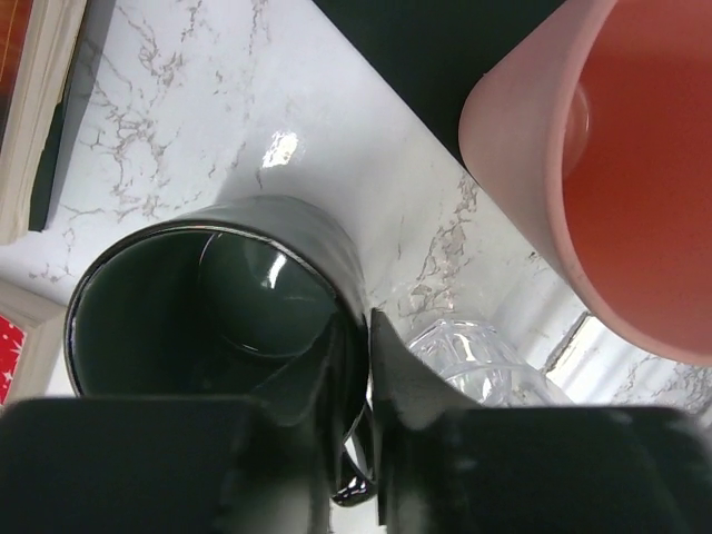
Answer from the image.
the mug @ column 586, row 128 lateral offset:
right: 0.101 m
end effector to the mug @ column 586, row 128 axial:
0.089 m
